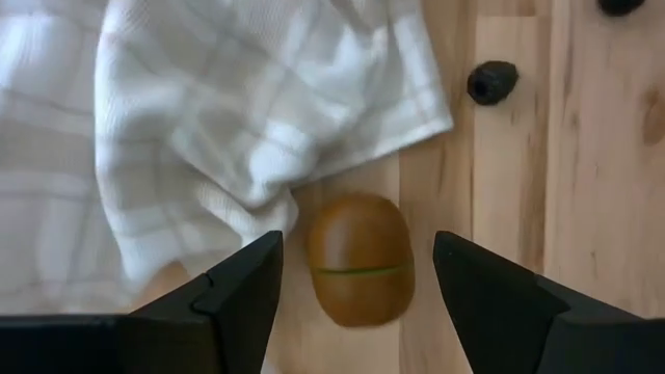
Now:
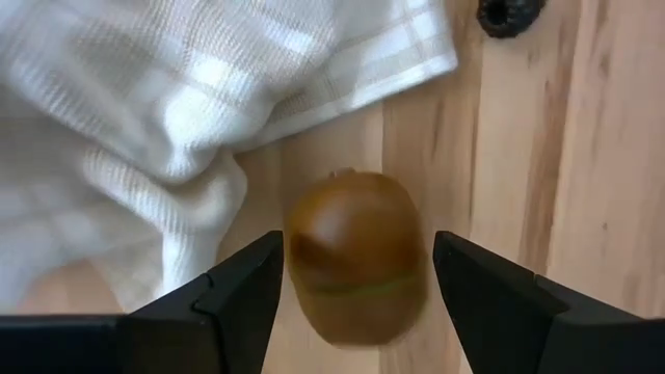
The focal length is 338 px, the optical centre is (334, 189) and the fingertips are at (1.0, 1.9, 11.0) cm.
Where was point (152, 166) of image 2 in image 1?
[239, 195]
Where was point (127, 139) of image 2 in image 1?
[226, 177]
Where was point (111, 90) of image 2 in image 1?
[219, 146]
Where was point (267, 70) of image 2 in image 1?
[317, 131]
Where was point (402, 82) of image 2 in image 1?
[411, 138]
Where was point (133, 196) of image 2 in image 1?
[228, 215]
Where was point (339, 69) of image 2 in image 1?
[366, 129]
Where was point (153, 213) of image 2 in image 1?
[239, 227]
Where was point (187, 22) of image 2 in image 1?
[267, 102]
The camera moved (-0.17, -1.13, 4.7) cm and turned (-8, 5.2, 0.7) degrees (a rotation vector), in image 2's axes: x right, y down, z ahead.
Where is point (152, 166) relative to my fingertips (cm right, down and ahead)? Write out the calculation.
In image 1: (239, 195)
Lens distortion: small
Corrected for the turn = (239, 195) rotated by (8, -5.2, -0.7) degrees = (204, 148)
Parallax in x = 204 - 152 = 52 px
Pixels from centre = 204 - 334 = -130 px
Depth = (focal length * move right - pixels from centre * move ahead) / parallax = (338 * (-0.17) - (-130) * 4.7) / 52 = (-57.46 - (-611)) / 52 = 553.54 / 52 = 10.6 cm
Right of the camera = (x - centre x) * depth / focal length = (152 - 334) * 10.6 / 338 = -5.7 cm
Down from the camera = (y - centre y) * depth / focal length = (166 - 189) * 10.6 / 338 = -0.7 cm
Offset = (right, down, depth) - fingertips = (-5.7, -0.7, 10.6) - (1.0, 1.9, 11.0) = (-6.7, -2.6, -0.4) cm
Between the fingers? no
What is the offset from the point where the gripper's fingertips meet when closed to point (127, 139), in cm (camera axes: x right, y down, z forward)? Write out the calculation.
In image 1: (226, 177)
Lens distortion: small
Corrected for the turn = (226, 177) rotated by (8, -5.2, -0.7) degrees = (189, 130)
Parallax in x = 189 - 127 = 62 px
Pixels from centre = 189 - 334 = -145 px
Depth = (focal length * move right - pixels from centre * move ahead) / parallax = (338 * (-0.17) - (-145) * 4.7) / 62 = (-57.46 - (-681.5)) / 62 = 624.04 / 62 = 10.1 cm
Right of the camera = (x - centre x) * depth / focal length = (127 - 334) * 10.1 / 338 = -6.2 cm
Down from the camera = (y - centre y) * depth / focal length = (139 - 189) * 10.1 / 338 = -1.5 cm
Offset = (right, down, depth) - fingertips = (-6.2, -1.5, 10.1) - (1.0, 1.9, 11.0) = (-7.2, -3.4, -0.9) cm
Between the fingers? no
